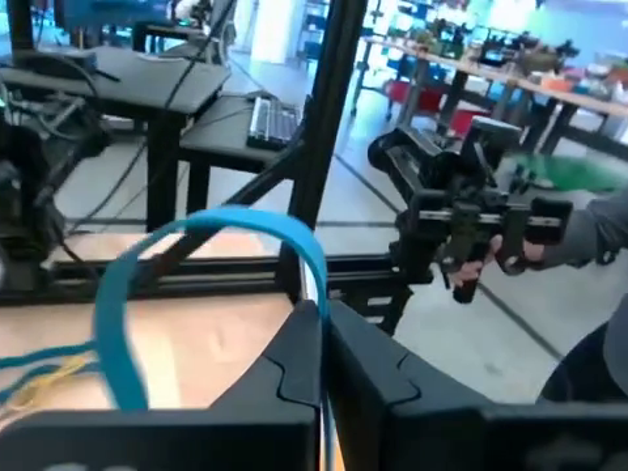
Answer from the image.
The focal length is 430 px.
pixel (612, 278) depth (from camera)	303.6 cm
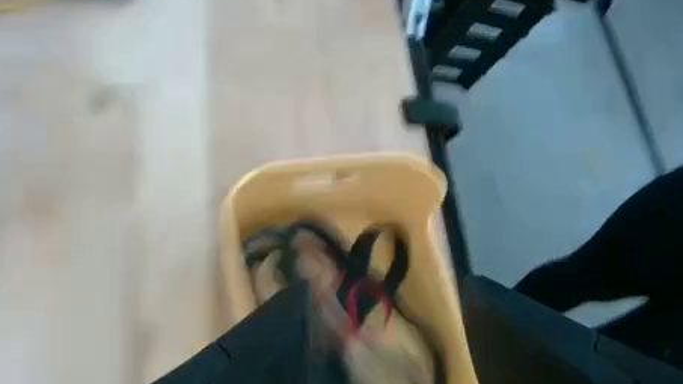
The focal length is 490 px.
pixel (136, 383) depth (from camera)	27.0 cm
